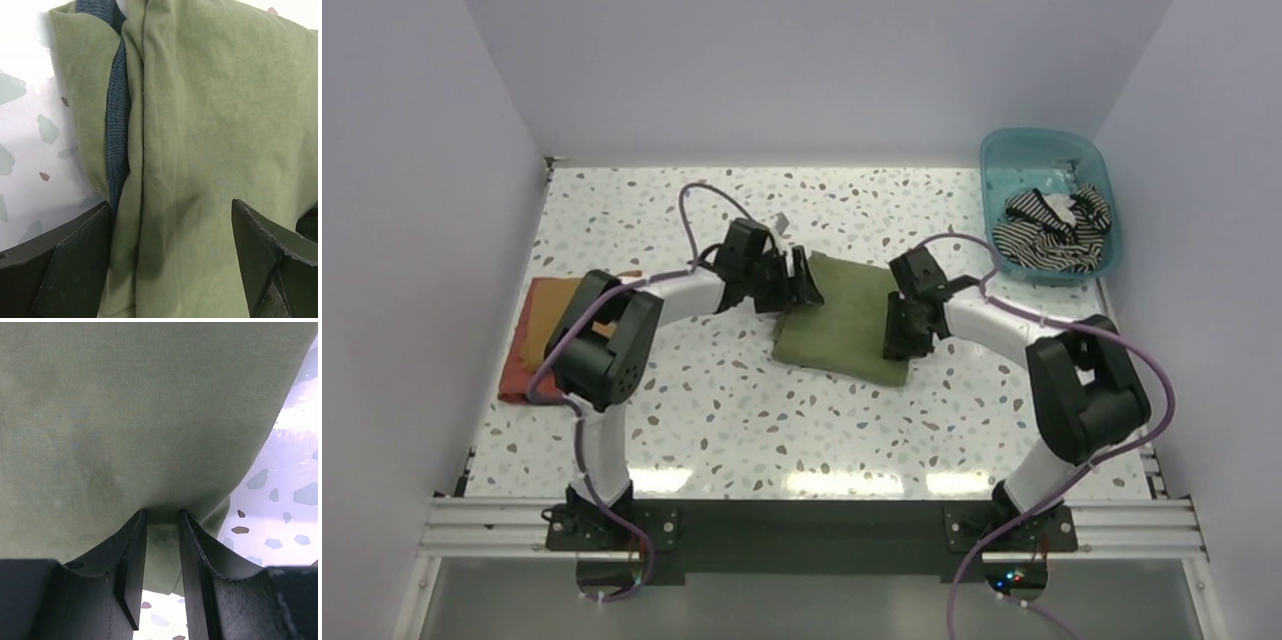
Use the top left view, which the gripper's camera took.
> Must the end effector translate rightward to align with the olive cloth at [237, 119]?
yes
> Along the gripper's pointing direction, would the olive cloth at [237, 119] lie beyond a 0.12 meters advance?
no
